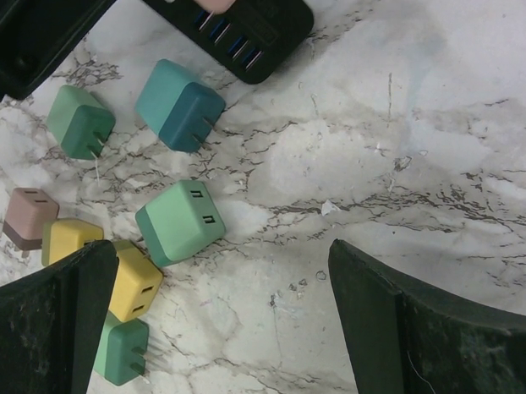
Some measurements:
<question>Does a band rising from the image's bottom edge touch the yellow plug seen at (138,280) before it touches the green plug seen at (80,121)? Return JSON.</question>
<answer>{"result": "yes"}</answer>
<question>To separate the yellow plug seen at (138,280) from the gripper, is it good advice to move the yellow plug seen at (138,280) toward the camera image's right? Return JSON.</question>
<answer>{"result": "no"}</answer>
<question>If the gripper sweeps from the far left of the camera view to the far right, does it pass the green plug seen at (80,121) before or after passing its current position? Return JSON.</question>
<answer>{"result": "before"}</answer>
